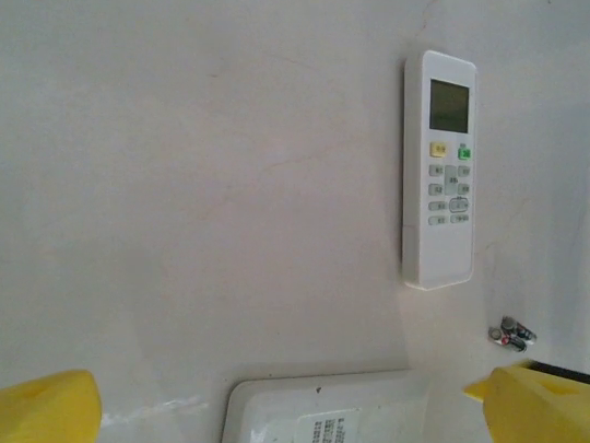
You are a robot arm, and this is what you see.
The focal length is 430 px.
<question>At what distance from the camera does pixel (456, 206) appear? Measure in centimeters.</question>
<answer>The depth is 25.3 centimeters.</answer>
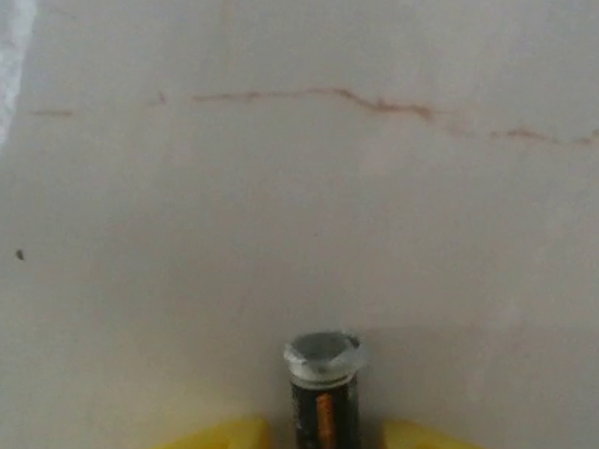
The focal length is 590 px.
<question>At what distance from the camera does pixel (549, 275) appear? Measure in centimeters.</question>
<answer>The depth is 8.5 centimeters.</answer>
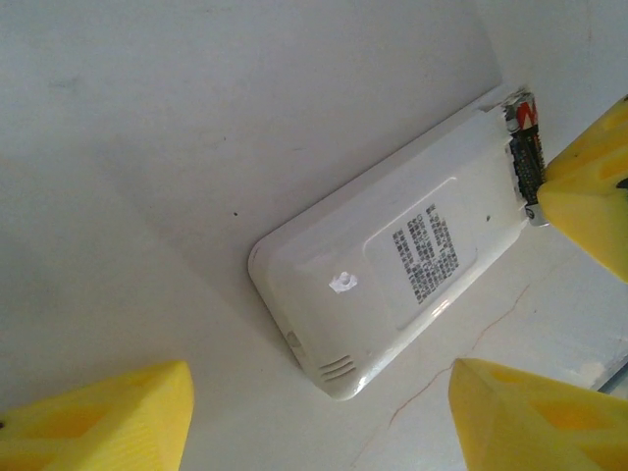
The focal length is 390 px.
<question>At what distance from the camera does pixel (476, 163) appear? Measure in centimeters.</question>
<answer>The depth is 12.5 centimeters.</answer>
